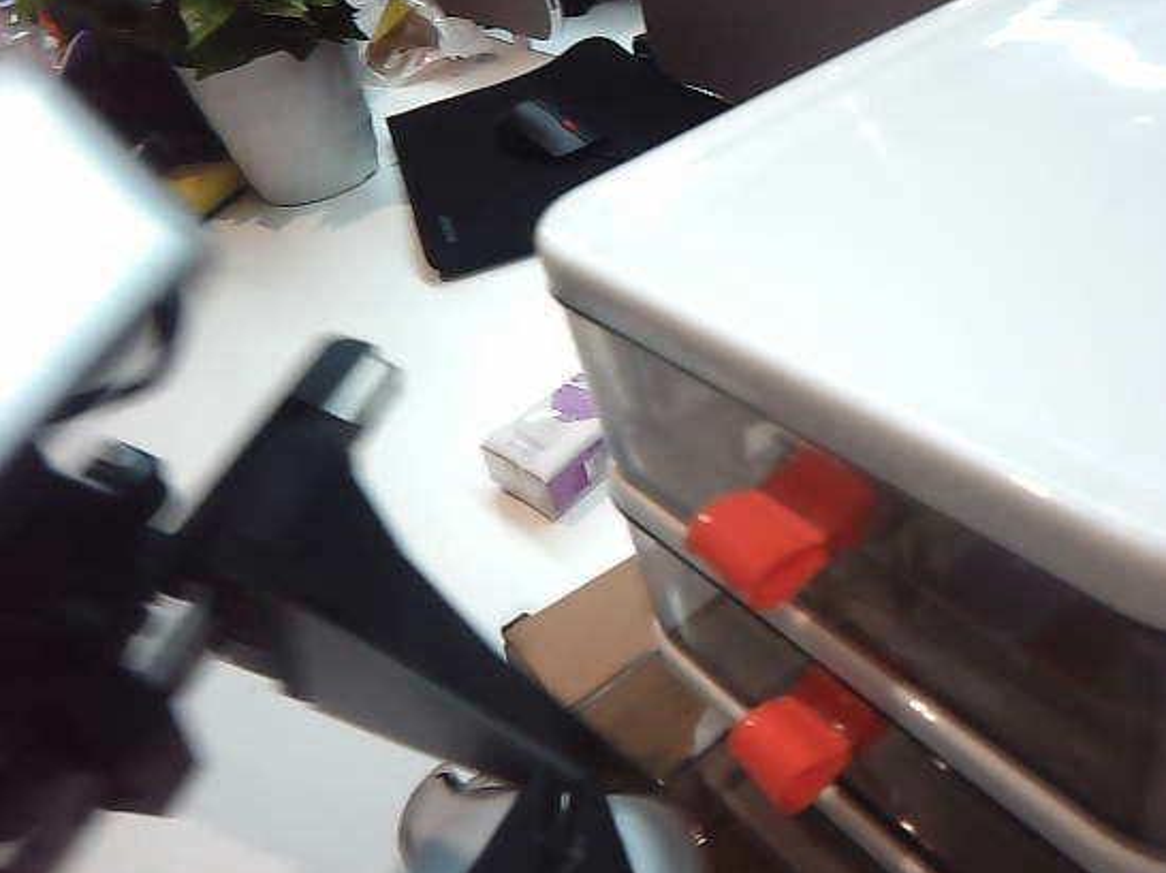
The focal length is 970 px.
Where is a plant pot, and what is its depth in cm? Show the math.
Location: (293, 122)
Endpoints: (268, 57), (295, 204)
Apparent span = √((295 - 268)² + (204 - 57)²) = 149 px
True span ≈ 13.6 cm
Depth = focal length · true span / apparent span = 970 · 13.6 / 149 = 88.5 cm
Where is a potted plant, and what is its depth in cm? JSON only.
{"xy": [246, 9], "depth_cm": 76.0}
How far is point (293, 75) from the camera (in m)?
0.826
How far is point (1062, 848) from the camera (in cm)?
12.7
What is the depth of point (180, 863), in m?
0.372
